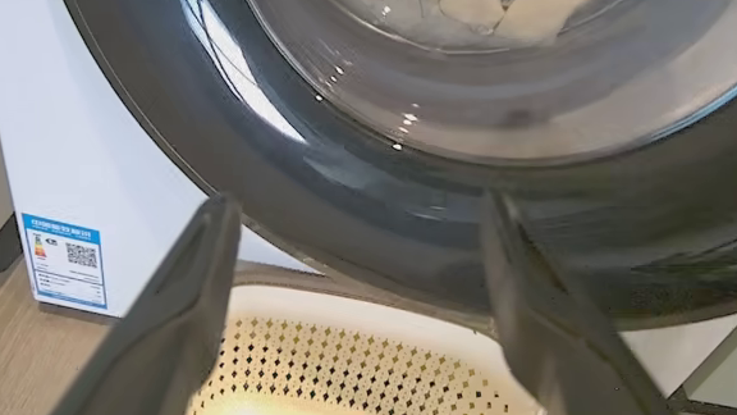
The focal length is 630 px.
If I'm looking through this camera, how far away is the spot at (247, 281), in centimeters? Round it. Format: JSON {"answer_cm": 50}
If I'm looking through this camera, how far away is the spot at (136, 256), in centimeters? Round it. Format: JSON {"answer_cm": 54}
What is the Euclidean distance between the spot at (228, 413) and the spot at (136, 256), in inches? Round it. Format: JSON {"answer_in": 6}
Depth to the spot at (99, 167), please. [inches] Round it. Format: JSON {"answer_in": 18}
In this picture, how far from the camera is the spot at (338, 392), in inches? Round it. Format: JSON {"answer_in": 23}
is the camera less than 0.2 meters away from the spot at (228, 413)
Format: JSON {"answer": false}
